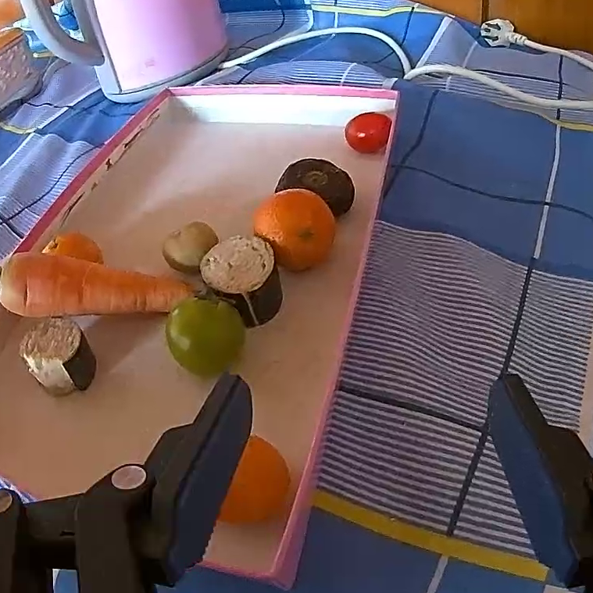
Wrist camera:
in this photo, which way does the pink-rimmed tray at (203, 154) have to slide to end up at the small red tomato at (368, 132): right or left? Answer: right
Is the small red tomato at (368, 132) closer to the camera or farther from it than the green fruit at (203, 330)? Answer: farther
To end up at the carrot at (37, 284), should the small red tomato at (368, 132) be nudged left or right? Answer: left
Looking from the pink-rimmed tray at (203, 154) in the image, is the green fruit at (203, 330) up or down? Answer: down
The green fruit at (203, 330) is the destination. Which way should the carrot be pushed: left or right? Answer: right
On screen, is the small red tomato at (368, 132) positioned down or up compared with the green fruit at (203, 330)? Answer: up
is the green fruit at (203, 330) closer to the camera than the pink-rimmed tray at (203, 154) or farther? one word please Answer: closer
Does the width of the green fruit at (203, 330) fall short of 0.8 inches? Write 1 for yes and 0 for no. Answer: 0
